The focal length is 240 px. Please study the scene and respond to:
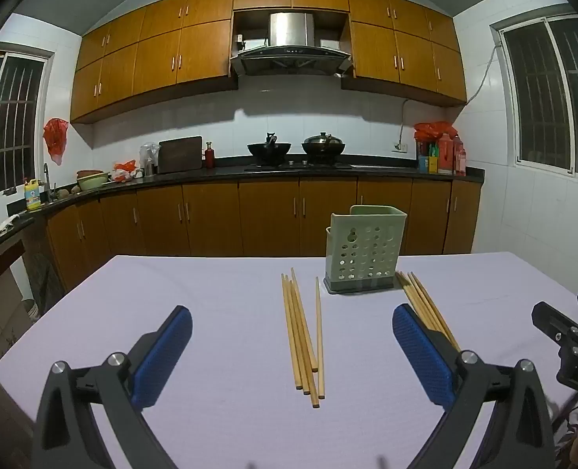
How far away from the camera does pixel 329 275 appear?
417 millimetres

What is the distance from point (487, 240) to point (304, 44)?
2171 millimetres

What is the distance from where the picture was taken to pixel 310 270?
0.506 metres

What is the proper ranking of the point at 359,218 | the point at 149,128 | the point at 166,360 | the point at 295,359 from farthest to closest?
the point at 149,128
the point at 359,218
the point at 295,359
the point at 166,360

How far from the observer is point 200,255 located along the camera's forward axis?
1.618m

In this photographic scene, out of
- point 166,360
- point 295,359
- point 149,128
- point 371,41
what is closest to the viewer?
point 166,360

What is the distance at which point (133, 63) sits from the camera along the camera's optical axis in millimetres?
1299

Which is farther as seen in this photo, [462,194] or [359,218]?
[462,194]

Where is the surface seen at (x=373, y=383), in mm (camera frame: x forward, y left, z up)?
(226, -97, -170)

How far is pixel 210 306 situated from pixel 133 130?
229.9 centimetres

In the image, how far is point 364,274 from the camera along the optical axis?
0.413 meters

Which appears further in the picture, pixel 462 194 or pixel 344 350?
pixel 462 194

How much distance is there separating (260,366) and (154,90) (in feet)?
6.640

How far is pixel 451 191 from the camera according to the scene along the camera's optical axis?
1.570 meters

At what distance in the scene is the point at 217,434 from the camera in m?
0.166

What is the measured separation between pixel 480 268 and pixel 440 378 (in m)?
0.608

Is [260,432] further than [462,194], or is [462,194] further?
[462,194]

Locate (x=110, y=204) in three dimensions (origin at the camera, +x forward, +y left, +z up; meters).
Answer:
(1.458, 1.357, 0.236)

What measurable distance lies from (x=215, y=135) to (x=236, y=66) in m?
0.637

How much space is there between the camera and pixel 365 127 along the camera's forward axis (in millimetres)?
1952

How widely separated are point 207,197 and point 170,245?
45.6 centimetres

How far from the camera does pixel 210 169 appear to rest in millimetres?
1781

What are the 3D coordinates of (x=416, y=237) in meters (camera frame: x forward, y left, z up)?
(1.673, -0.981, -0.014)
